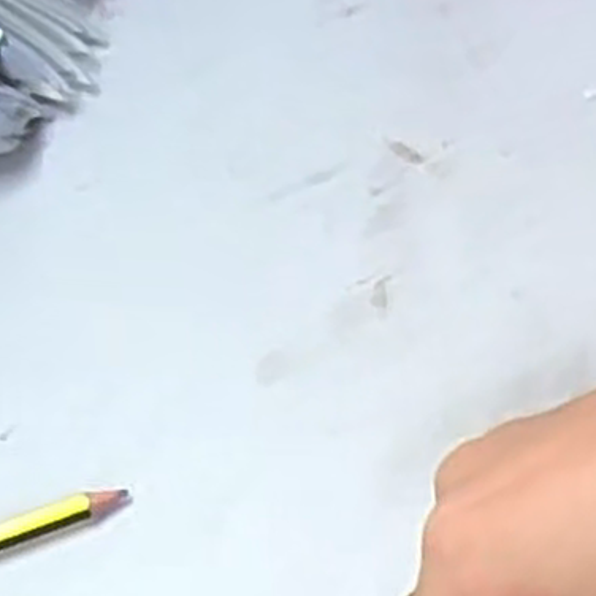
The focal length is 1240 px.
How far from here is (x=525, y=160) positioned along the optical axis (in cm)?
41.6

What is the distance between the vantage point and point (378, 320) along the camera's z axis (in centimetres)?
38.2

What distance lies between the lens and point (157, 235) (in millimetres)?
406

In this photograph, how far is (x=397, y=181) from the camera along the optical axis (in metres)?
0.41

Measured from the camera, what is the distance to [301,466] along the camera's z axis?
14.07 inches

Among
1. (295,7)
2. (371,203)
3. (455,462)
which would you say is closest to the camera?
(455,462)

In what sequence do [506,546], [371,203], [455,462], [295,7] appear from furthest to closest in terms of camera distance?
1. [295,7]
2. [371,203]
3. [455,462]
4. [506,546]

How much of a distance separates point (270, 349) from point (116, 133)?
0.10m

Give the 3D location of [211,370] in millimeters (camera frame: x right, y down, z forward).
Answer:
(-26, 21, 373)

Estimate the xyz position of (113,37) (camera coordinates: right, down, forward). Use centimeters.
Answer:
(-6.8, -9.6, 44.9)

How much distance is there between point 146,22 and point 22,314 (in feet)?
0.44

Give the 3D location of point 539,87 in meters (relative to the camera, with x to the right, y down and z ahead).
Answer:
(0.086, -0.074, 0.435)

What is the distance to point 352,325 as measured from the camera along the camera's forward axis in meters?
0.38

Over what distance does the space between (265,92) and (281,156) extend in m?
0.03

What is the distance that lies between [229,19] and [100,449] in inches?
7.09

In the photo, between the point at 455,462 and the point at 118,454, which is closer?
the point at 455,462

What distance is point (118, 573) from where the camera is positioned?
0.34m

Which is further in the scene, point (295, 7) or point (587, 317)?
point (295, 7)

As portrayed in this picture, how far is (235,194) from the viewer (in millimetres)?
417

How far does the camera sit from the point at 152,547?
34.5cm

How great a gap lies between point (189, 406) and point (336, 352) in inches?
1.86

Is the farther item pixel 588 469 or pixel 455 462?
pixel 455 462

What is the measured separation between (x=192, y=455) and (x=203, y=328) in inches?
1.66
